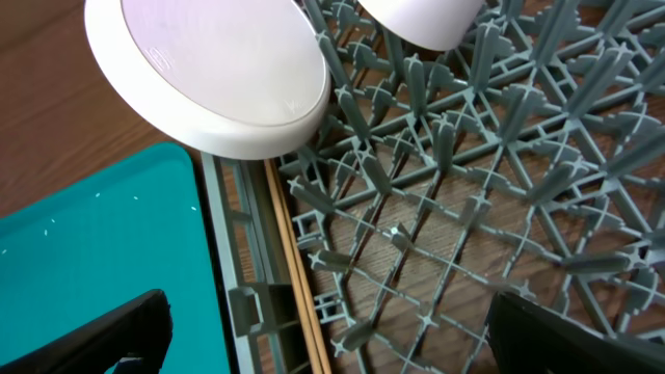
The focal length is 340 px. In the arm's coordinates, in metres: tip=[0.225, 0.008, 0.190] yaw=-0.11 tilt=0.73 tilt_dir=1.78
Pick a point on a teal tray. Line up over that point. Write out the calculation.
Teal tray: pixel (105, 243)
Going straight down, the gripper lands at: (393, 288)
Gap right in the image ≈ -0.325 m
Gap up in the image ≈ 0.044 m
Image right, in the arm's axes = (cos(yaw), sin(yaw)) = (cos(-0.11), sin(-0.11)) = (0.994, -0.110)
Image up, in the arm's axes = (-sin(yaw), cos(yaw)) = (0.110, 0.994)
Move = gap right * image right + gap up * image up = -0.325 * (0.994, -0.110) + 0.044 * (0.110, 0.994) = (-0.318, 0.079) m
Goal = tip + move = (0.225, 0.008) + (-0.318, 0.079) = (-0.093, 0.087) m
Length of the move = sqrt((-0.318)^2 + 0.079^2) = 0.328 m
Lined up to begin with (within 0.02 m)? 0.328 >= 0.02, so no
